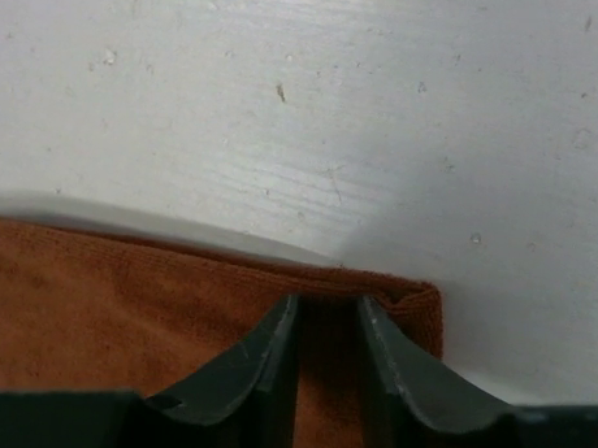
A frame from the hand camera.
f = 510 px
Along the tool's pointing axis, how far past the tip is the brown cloth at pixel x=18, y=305? (Unit: inches) Reply in plain English.
=> 1.0 inches.
gripper has to go left to reach the brown cloth?
=> Yes.
